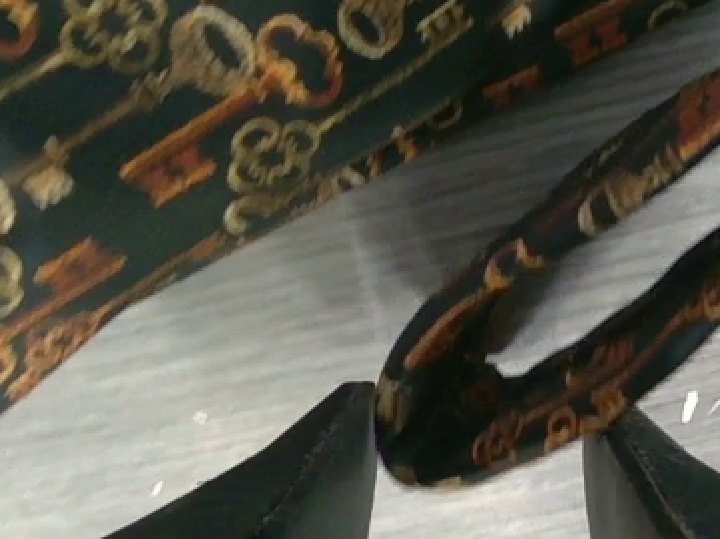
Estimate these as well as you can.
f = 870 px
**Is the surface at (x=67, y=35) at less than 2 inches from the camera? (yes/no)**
No.

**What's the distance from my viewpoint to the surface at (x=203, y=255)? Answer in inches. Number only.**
5.0

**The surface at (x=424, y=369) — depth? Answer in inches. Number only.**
5.4

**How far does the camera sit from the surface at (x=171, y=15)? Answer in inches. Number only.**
4.1

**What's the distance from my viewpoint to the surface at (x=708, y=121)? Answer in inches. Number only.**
4.2

